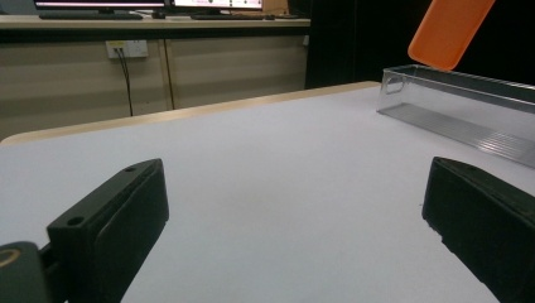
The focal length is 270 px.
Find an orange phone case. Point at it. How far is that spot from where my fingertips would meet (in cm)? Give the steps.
Where the fingertips would meet: pixel (291, 169), depth: about 11.4 cm
Orange phone case: pixel (453, 18), depth: about 38.8 cm
Forward = object depth - fingertip depth = 38.8 - 11.4 = 27.4 cm
Right of the fingertips: about 25.5 cm
Down from the fingertips: about -19.8 cm
Distance = sqrt(forward^2 + right^2 + down^2) = sqrt(27.4^2 + 25.5^2 + (-19.8)^2) = 42.3 cm
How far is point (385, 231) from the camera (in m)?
0.225
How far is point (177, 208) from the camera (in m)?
0.243
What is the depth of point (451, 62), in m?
0.401
